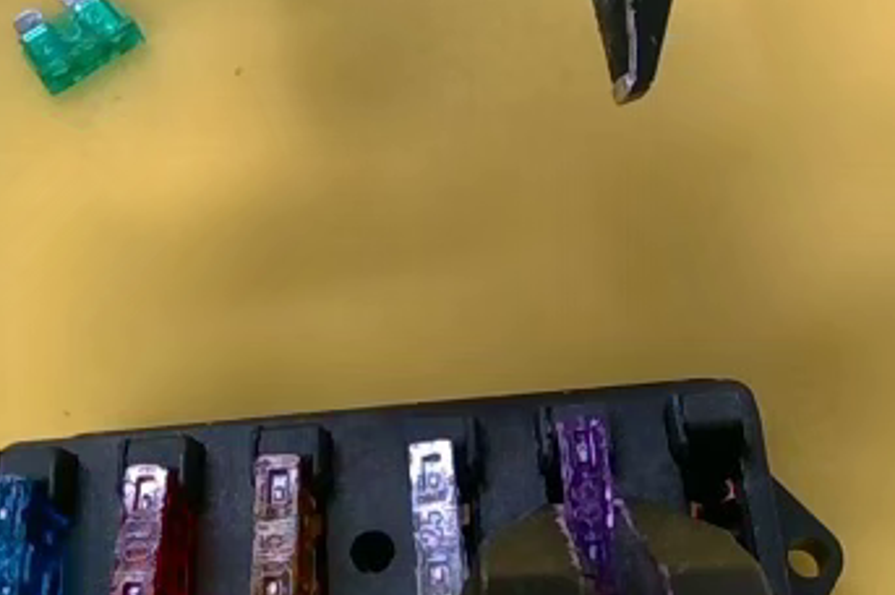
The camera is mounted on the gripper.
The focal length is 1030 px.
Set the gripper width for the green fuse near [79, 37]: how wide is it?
around 1.7 centimeters

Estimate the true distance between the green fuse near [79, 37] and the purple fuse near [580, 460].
around 11.6 centimeters

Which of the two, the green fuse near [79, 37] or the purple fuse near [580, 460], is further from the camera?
the green fuse

